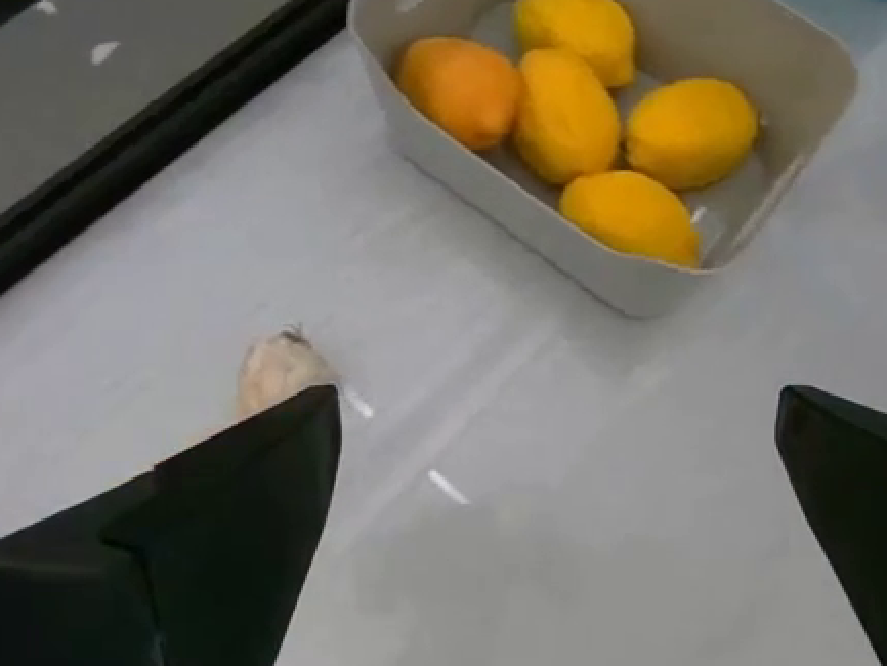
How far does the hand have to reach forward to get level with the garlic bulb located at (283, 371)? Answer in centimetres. approx. 16 cm
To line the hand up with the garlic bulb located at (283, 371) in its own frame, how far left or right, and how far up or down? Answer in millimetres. 101 mm left and 63 mm down
